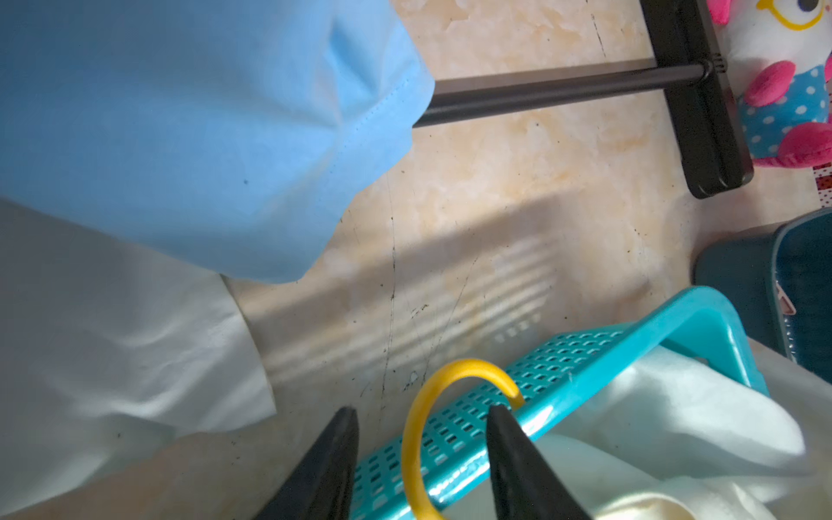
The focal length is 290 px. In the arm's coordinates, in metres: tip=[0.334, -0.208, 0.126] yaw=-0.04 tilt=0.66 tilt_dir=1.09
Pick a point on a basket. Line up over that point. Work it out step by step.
Basket: at (700, 316)
Spot straight below the gripper: (408, 406)
Gap right in the image ≈ 0.175 m
Gap up in the image ≈ 0.026 m
Image right, in the arm's axes = (cos(yaw), sin(yaw)) = (cos(-0.04), sin(-0.04)) = (0.999, -0.040)
Image up, in the arm's axes = (-sin(yaw), cos(yaw)) = (0.040, 0.999)
Move = gap right × image right + gap up × image up = 0.175 × (0.999, -0.040) + 0.026 × (0.040, 0.999) = (0.176, 0.019) m
Target = tip + move = (0.334, -0.208) + (0.176, 0.019) = (0.510, -0.189) m
Distance to move = √(0.176² + 0.019²) = 0.177 m
Lined up already (within 0.02 m)? 0.177 ≥ 0.02, so no
